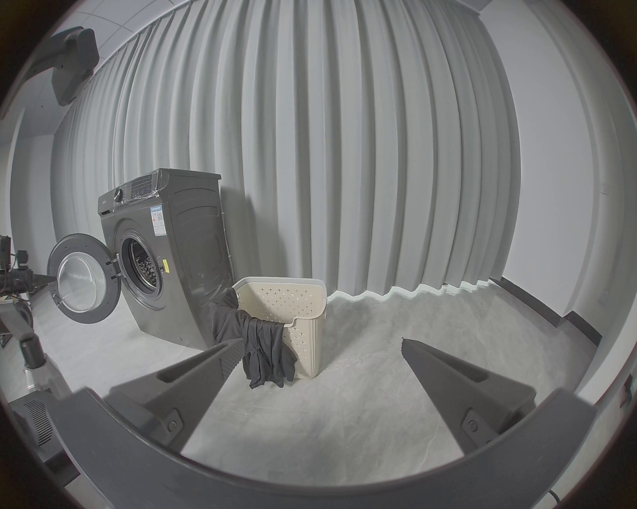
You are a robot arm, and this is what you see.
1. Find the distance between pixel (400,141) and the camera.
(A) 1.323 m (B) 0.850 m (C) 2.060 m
B
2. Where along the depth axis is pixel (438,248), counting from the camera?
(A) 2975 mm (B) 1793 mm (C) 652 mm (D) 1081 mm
D
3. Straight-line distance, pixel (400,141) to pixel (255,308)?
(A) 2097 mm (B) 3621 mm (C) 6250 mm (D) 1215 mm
D
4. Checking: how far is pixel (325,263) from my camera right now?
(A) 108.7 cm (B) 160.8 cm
A
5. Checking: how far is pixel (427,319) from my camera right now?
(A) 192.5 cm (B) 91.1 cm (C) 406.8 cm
B
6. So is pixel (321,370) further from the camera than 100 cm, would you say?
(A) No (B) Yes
A
